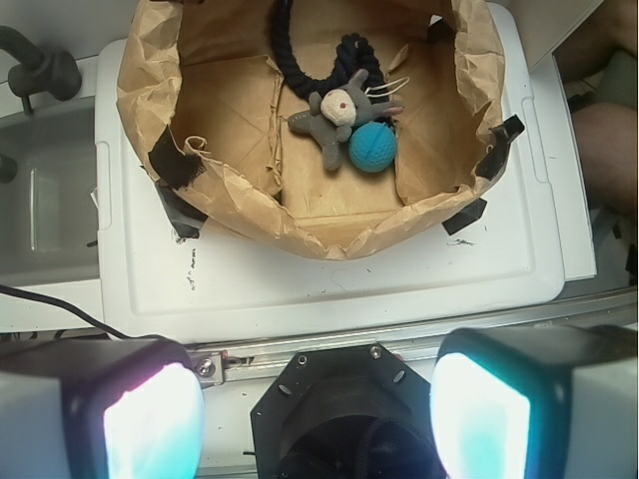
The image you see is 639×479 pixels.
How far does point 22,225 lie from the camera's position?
13.35 inches

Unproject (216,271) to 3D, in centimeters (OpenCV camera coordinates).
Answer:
(-7.7, 2.4, 28.9)

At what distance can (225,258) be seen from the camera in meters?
0.290

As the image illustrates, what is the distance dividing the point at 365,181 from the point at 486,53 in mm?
128

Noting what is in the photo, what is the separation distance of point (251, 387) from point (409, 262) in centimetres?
17.5

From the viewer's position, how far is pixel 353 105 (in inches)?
10.01

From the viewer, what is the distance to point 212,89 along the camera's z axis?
0.296 metres

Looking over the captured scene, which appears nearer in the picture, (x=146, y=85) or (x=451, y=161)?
(x=146, y=85)

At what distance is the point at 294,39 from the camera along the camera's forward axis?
11.58 inches

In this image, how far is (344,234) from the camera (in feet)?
0.904

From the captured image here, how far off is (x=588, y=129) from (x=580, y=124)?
10 mm

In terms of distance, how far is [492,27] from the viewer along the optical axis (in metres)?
0.187

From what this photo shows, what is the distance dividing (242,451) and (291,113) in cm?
30.2

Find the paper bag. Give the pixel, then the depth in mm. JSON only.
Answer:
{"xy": [260, 215], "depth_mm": 166}

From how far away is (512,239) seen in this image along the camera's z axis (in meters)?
0.286

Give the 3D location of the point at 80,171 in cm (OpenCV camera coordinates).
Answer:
(-24.2, -7.9, 34.4)
